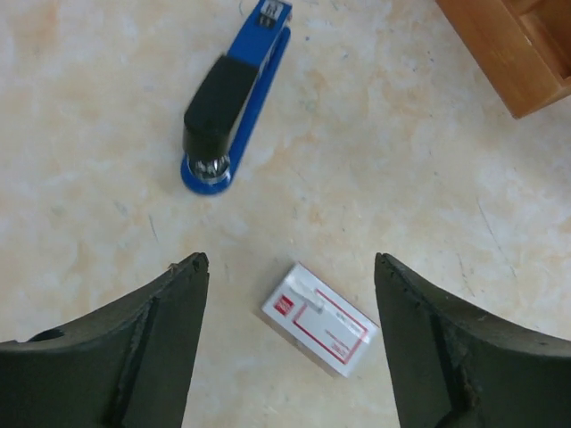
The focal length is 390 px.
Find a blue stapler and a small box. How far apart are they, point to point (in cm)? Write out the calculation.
Blue stapler: pixel (224, 107), depth ~ 21.4 cm
Small box: pixel (306, 307), depth ~ 24.4 cm
Gap across the image ~ 12.7 cm
Depth gap = 24.4 - 21.4 = 3.0 cm
Distance = sqrt(gap across the image**2 + depth gap**2) = sqrt(12.7**2 + 3.0**2) = 13.0 cm
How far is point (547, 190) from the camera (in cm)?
31.3
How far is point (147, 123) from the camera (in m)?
0.272
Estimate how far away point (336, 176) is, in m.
0.285
